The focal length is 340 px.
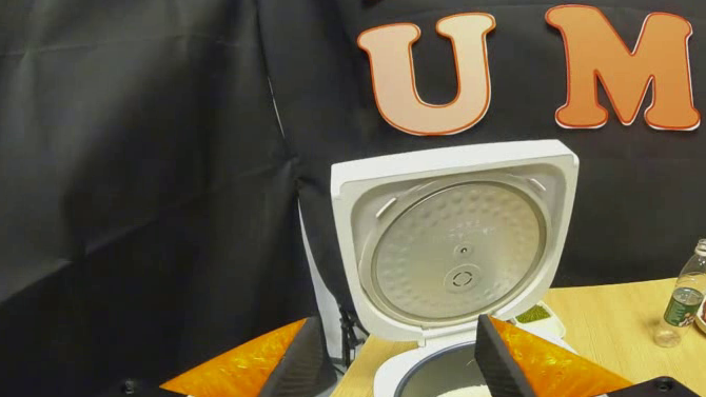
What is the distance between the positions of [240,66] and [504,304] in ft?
2.788

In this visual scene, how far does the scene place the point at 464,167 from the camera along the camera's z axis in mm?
257

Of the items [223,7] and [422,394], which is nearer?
[422,394]

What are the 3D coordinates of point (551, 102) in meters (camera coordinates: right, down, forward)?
(0.398, -0.223, 0.570)

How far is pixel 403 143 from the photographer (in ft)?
2.635

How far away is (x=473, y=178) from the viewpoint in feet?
0.877

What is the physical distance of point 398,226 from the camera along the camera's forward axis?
0.293m

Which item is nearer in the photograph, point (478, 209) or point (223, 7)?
point (478, 209)

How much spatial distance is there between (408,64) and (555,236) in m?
0.582

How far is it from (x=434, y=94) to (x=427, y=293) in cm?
54.3

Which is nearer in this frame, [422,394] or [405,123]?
[422,394]

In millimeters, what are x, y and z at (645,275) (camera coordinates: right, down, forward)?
(688, 222, 559)

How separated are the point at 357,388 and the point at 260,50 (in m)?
0.970

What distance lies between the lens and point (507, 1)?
539mm

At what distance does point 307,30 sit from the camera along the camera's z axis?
83.0 cm

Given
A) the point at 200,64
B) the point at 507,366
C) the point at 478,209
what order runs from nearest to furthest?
1. the point at 507,366
2. the point at 478,209
3. the point at 200,64

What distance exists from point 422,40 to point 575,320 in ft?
2.445

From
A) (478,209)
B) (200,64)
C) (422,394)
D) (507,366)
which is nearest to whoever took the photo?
(507,366)

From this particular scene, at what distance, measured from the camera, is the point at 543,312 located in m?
0.527

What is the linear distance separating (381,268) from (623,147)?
587mm

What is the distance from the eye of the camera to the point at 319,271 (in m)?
1.099

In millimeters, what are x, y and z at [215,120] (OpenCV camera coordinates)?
(-327, -201, 723)

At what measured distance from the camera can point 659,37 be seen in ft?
1.264
